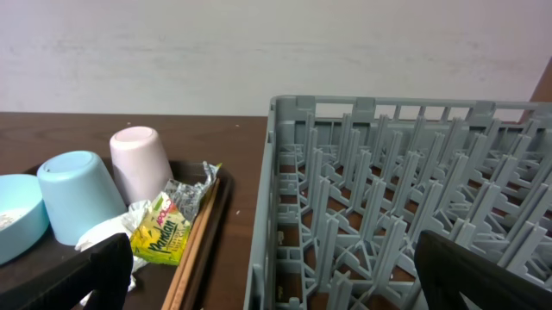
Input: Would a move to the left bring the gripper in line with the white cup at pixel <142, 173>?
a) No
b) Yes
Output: b)
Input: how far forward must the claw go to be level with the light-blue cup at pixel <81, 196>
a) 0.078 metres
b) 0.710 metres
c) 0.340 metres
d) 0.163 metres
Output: d)
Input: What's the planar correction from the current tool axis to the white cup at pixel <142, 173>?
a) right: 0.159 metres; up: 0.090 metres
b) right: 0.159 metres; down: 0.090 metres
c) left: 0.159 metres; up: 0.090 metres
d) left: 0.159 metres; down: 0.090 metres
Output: d)
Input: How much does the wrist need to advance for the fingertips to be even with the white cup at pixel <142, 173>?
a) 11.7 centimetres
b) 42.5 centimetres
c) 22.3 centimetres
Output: c)
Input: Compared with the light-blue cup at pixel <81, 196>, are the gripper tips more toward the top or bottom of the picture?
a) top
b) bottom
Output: b)
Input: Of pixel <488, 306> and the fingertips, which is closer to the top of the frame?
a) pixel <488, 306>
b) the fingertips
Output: b)
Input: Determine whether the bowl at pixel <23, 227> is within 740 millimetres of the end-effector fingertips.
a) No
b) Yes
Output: b)
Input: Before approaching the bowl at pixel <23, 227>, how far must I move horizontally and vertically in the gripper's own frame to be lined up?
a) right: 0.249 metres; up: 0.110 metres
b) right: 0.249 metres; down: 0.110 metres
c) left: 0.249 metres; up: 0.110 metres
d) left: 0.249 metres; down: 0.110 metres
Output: d)
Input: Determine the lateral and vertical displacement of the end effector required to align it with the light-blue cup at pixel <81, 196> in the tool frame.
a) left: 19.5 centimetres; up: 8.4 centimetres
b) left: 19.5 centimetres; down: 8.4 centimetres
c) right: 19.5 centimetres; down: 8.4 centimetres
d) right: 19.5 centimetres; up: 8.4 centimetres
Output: b)
